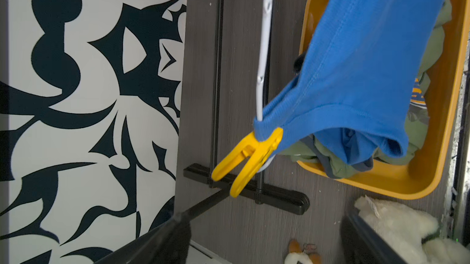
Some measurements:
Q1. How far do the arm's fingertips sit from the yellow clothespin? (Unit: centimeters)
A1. Approximately 5.6 centimetres

